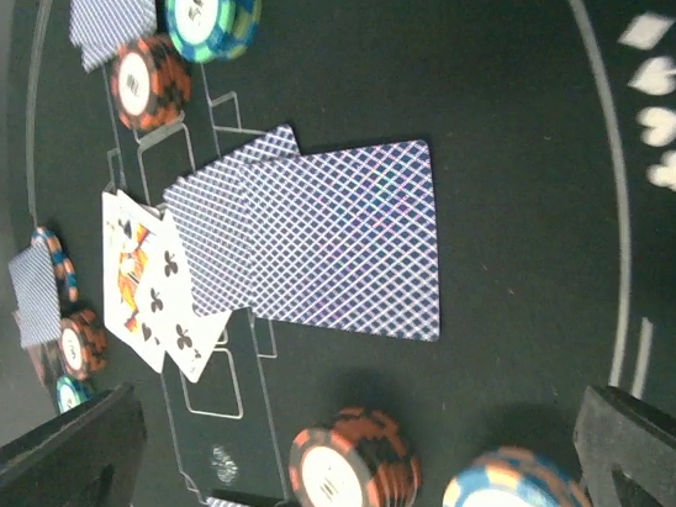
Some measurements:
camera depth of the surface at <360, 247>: 164 millimetres.
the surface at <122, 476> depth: 89 millimetres.
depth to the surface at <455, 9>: 132 millimetres.
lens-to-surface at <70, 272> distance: 322 millimetres.
